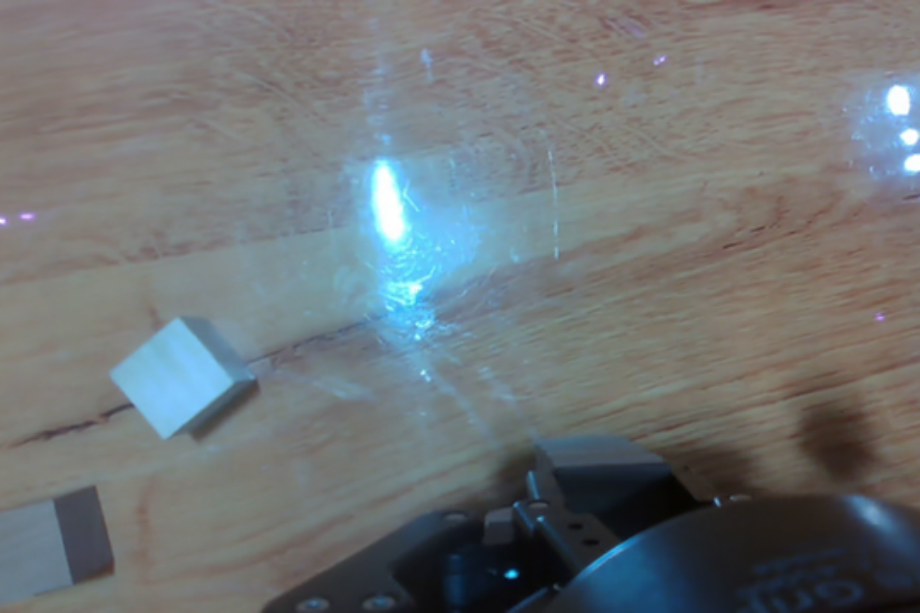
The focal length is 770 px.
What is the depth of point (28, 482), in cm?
28.6
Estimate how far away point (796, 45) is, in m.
0.300
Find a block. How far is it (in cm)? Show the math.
Position in the image: (183, 377)
Endpoints: (139, 413), (225, 342)
Size in pixels = √((225 - 139)² + (413 - 342)²) = 112 px
Actual size ≈ 3.7 cm
Distance = focal length · actual size / size in pixels = 770 · 3.7 / 112 = 25.4 cm
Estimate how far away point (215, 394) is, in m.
0.259
